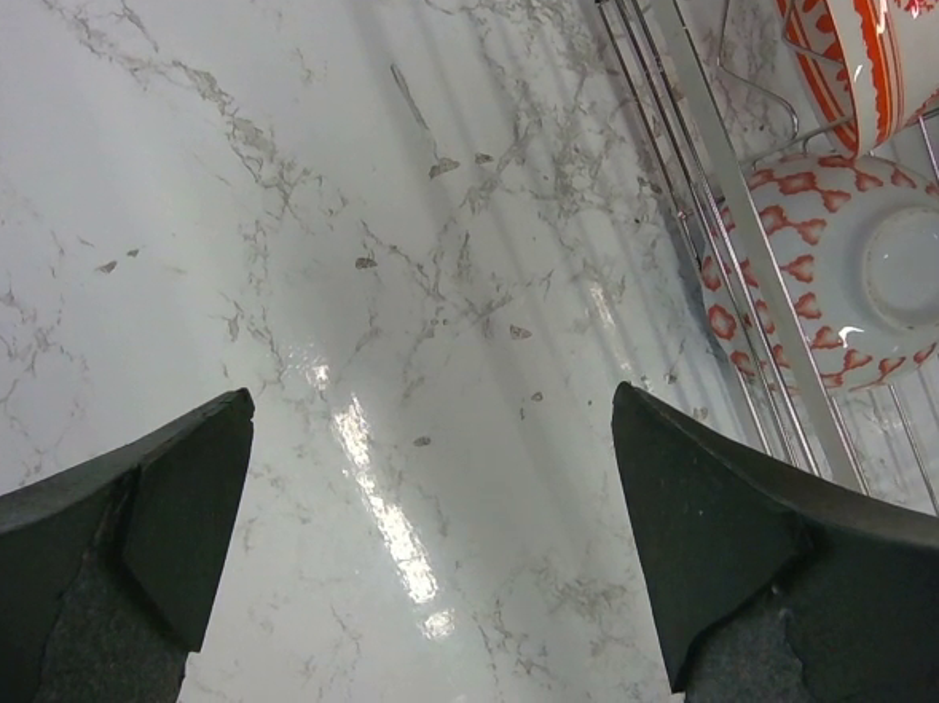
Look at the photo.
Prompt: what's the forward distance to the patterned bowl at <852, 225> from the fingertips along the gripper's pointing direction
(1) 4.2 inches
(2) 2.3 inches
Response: 1

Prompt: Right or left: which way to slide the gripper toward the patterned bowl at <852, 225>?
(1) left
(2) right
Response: 2

